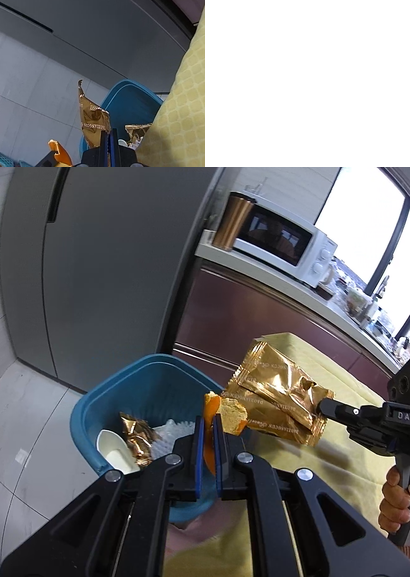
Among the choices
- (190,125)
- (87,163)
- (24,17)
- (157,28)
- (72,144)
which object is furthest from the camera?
(72,144)

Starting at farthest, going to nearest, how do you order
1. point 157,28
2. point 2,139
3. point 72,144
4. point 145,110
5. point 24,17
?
point 72,144, point 2,139, point 24,17, point 157,28, point 145,110

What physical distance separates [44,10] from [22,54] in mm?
635

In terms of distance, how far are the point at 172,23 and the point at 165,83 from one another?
1.483 feet

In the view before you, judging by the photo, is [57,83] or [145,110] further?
[57,83]

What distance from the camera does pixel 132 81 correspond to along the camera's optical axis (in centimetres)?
31.0

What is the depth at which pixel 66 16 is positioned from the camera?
66.2cm

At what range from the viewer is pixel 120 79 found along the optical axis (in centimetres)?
116.5

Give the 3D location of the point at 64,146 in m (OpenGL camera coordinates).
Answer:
(-0.321, -0.514, -1.309)

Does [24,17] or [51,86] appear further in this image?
[51,86]

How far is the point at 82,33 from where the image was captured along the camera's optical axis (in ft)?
2.481

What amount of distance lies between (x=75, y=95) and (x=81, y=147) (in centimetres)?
104.8

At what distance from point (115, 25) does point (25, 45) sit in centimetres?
86.6

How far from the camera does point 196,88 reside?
0.130 meters

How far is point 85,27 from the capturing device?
2.307 feet

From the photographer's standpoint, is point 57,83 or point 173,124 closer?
point 173,124

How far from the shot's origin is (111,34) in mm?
681

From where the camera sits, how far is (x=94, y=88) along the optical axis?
57.73 inches

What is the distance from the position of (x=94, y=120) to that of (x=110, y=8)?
487mm

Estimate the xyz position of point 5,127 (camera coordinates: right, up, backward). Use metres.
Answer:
(-0.737, -0.321, -1.097)

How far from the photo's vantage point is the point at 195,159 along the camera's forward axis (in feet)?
0.338

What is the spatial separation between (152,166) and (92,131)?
0.200ft

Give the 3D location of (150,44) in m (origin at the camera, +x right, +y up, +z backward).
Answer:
(0.190, 0.155, -0.648)
